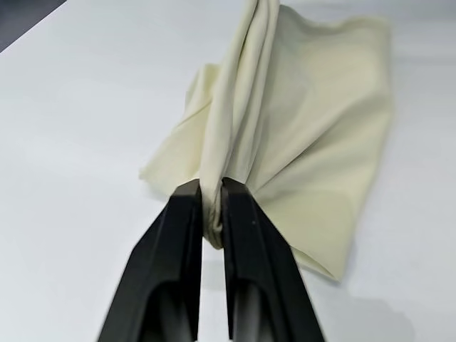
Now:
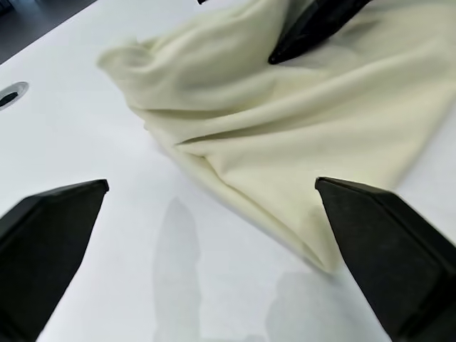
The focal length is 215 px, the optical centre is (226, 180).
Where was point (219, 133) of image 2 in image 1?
moved
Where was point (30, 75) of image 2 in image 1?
out of view
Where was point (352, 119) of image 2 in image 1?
[323, 151]
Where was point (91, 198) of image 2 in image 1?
on the gripper
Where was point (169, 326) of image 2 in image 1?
out of view
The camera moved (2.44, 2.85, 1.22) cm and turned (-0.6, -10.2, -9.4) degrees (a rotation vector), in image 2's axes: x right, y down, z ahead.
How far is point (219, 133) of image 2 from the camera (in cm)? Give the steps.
Match in image 1: it moved, so can't triangulate
Estimated depth ≈ 14.5 cm
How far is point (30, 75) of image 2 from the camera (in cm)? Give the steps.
Match in image 1: out of view, so can't triangulate
Estimated depth ≈ 30.7 cm
